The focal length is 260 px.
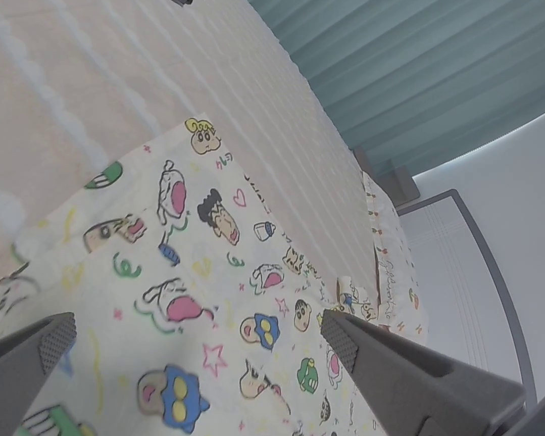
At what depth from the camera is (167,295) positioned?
17.0 centimetres

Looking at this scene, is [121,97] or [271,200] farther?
[271,200]

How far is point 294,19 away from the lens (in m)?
1.217

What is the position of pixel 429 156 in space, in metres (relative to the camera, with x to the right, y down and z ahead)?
(1.074, -0.378, 1.681)

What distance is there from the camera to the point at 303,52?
133.7 cm

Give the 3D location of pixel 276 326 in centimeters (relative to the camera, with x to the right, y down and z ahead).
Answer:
(0.8, 12.0, 28.7)

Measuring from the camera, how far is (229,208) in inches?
10.93

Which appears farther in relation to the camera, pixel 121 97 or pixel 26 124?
pixel 121 97

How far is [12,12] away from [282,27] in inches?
57.88

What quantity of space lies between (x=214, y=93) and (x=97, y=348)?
34.2 cm

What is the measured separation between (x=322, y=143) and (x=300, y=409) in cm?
73.7

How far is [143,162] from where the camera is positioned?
7.61 inches

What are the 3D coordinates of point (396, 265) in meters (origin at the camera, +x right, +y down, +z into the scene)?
(0.409, 0.157, 0.856)

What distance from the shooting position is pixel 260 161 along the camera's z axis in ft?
1.275

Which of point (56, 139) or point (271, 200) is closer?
point (56, 139)

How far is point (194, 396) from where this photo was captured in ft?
0.512

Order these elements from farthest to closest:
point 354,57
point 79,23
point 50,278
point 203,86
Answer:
point 354,57, point 203,86, point 79,23, point 50,278

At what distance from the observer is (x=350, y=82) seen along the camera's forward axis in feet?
4.675

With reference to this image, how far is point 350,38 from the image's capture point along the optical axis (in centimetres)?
126.0

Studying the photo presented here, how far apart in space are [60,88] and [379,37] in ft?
5.230

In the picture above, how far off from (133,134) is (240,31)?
59.5 cm

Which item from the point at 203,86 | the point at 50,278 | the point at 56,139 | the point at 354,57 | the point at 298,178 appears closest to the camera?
the point at 50,278

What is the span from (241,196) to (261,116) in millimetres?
234
